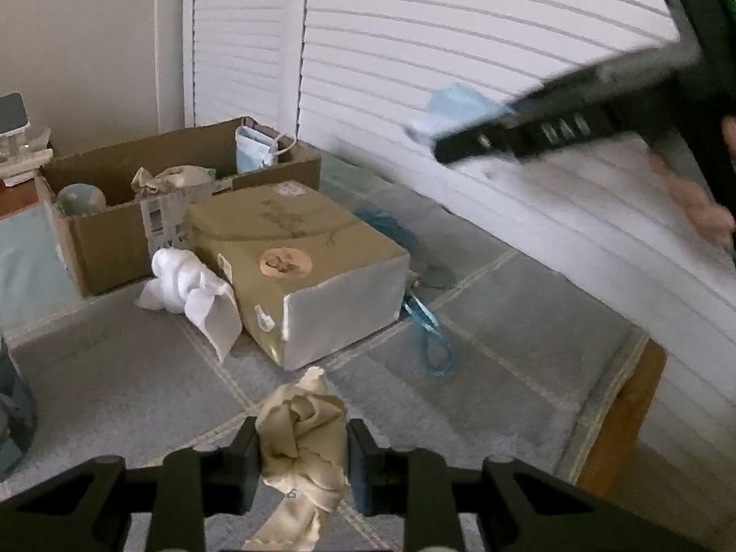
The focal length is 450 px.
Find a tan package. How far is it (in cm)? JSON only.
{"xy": [299, 266], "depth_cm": 24.9}
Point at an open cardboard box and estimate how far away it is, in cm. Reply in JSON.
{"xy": [110, 230], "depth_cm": 28.8}
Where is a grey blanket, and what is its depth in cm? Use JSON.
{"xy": [117, 374], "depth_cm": 26.1}
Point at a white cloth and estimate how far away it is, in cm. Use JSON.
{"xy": [189, 291], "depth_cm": 27.3}
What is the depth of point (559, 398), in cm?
26.2
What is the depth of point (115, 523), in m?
0.076
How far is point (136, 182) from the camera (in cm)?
37.3
